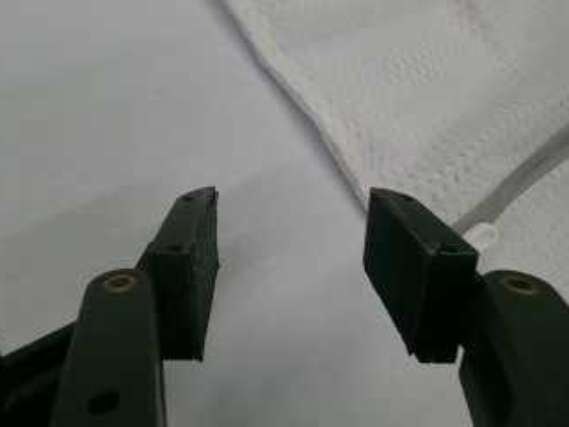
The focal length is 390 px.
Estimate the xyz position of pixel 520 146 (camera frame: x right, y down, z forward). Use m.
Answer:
(0.114, -0.033, 0.197)

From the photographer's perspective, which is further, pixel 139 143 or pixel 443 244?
pixel 139 143

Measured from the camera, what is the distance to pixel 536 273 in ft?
0.588

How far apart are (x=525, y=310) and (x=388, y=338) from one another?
0.083 m

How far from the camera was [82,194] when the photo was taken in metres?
0.126

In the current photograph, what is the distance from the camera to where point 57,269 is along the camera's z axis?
4.57 inches

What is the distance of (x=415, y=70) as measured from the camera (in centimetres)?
19.8

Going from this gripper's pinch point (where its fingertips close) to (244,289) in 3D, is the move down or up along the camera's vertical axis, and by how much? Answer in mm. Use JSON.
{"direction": "down", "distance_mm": 24}

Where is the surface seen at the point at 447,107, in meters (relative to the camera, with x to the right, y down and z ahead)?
(0.079, -0.052, 0.196)

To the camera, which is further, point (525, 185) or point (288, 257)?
point (525, 185)

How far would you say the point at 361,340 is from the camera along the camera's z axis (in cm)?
14.1

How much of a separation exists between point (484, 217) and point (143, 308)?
0.161m

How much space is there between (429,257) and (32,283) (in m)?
0.112

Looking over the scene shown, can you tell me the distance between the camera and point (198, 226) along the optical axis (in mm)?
85

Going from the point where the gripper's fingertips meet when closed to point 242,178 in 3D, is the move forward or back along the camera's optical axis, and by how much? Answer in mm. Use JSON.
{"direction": "forward", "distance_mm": 36}

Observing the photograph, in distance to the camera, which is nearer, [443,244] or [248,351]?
[443,244]

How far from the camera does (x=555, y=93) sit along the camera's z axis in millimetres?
213

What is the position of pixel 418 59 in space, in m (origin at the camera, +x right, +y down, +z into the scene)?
(0.068, -0.078, 0.201)

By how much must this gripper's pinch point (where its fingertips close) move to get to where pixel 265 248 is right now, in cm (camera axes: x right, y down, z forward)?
(-0.8, 1.1, 2.9)

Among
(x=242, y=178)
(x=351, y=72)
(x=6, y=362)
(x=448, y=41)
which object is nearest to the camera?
(x=6, y=362)

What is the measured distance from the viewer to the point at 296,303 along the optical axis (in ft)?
0.452

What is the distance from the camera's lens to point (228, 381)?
0.122 m

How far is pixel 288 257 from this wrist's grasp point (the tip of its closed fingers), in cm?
3.4

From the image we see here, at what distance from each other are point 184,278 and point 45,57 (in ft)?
0.395

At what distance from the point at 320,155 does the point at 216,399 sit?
100 millimetres

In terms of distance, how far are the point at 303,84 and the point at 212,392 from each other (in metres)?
0.126

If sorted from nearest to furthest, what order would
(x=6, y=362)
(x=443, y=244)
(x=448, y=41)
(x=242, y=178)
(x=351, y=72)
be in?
(x=6, y=362) < (x=443, y=244) < (x=242, y=178) < (x=351, y=72) < (x=448, y=41)
